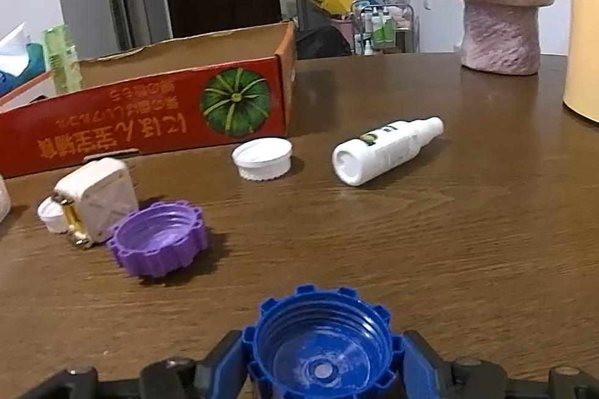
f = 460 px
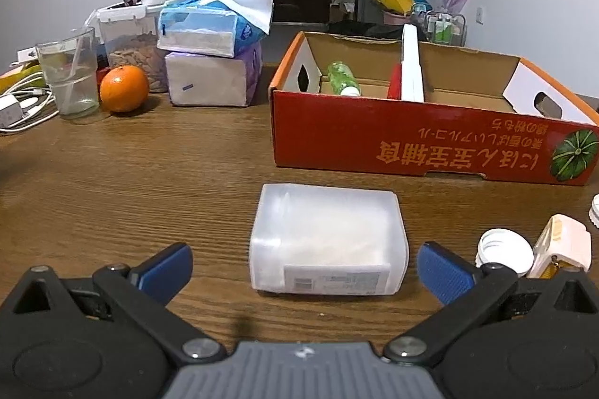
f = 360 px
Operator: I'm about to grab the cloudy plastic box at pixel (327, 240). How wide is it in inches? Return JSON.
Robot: {"estimate_in": 3.2}
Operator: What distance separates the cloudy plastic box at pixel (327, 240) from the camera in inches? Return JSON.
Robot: {"estimate_in": 6.9}
